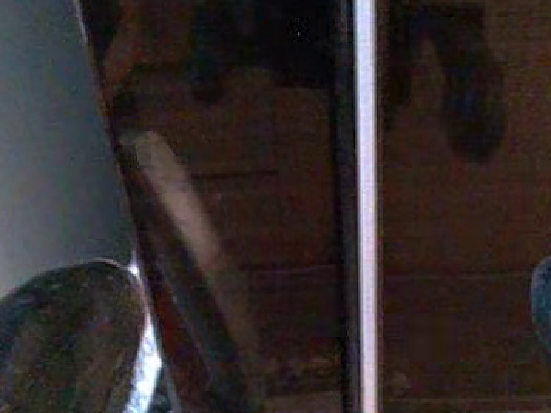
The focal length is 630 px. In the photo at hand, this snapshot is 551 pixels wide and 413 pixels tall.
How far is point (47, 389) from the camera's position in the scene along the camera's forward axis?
0.07 meters

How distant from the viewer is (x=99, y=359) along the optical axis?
0.09m

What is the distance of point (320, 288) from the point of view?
0.20m

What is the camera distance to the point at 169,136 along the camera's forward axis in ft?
0.59

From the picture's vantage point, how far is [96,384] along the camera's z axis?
0.08 meters

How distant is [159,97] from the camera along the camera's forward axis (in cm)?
17.5

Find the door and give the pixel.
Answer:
[361, 241]
